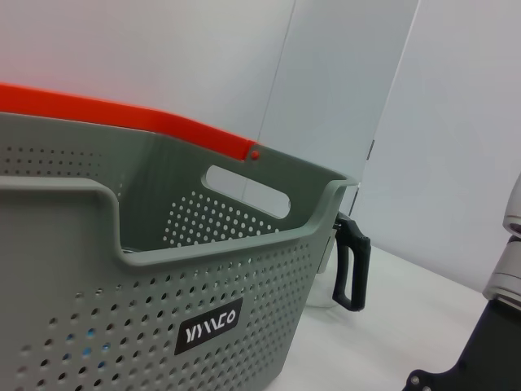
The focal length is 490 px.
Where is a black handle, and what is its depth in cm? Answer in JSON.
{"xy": [350, 238], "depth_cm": 59.8}
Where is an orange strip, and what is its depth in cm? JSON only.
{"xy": [19, 99], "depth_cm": 42.1}
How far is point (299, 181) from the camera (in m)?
0.466
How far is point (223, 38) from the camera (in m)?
0.600
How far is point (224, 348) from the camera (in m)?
0.324
